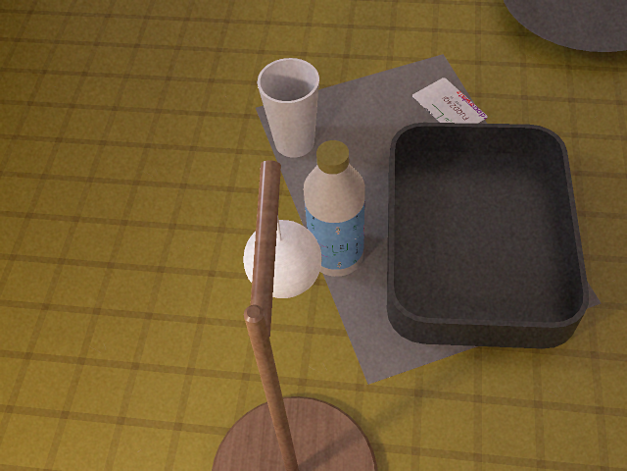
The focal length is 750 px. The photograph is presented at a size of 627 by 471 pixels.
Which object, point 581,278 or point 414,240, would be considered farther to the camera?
point 414,240

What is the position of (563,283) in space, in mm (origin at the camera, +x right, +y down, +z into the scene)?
(267, 51, 800)

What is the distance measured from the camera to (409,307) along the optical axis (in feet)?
2.60

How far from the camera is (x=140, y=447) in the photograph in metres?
0.73

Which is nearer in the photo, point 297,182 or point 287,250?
point 287,250

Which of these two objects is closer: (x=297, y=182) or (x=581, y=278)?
(x=581, y=278)

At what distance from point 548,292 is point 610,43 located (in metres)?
0.39

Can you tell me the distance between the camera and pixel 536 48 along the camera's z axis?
998 mm

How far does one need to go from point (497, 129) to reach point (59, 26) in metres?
0.63

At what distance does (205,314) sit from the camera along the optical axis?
803 millimetres

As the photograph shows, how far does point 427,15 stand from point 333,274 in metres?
0.44

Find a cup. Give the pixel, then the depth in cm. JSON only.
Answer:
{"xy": [290, 115], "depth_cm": 84.0}

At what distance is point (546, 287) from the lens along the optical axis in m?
0.80

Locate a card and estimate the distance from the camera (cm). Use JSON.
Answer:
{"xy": [449, 103], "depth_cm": 95.0}

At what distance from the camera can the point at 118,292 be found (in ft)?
2.70

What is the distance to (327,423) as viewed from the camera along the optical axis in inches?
28.24

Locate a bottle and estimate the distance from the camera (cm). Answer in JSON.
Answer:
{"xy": [336, 209], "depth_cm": 71.7}

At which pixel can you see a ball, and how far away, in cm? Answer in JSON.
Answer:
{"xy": [290, 260], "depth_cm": 53.7}

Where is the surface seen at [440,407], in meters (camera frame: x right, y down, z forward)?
(0.124, 0.169, 0.735)

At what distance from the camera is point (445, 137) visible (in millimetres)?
884

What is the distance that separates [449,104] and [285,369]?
1.334ft
